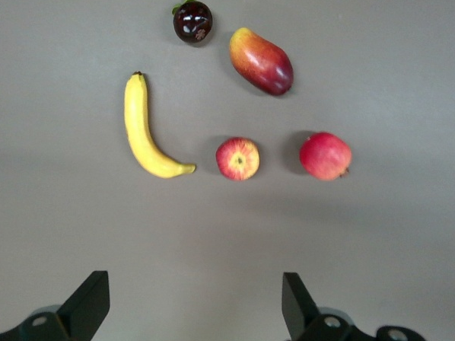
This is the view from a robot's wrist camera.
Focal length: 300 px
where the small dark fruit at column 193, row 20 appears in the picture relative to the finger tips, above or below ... above
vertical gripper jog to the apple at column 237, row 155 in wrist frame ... up 6.8 centimeters
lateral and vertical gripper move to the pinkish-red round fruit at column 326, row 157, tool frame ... right 18.2 centimeters, then up 6.6 centimeters
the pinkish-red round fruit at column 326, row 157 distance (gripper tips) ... 35.4 centimeters
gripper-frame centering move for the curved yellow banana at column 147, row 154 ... left 10.2 centimeters, then up 7.0 centimeters
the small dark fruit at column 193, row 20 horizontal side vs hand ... left
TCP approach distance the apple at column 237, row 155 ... 31.0 centimeters
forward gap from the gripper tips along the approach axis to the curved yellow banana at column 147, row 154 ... 34.3 centimeters
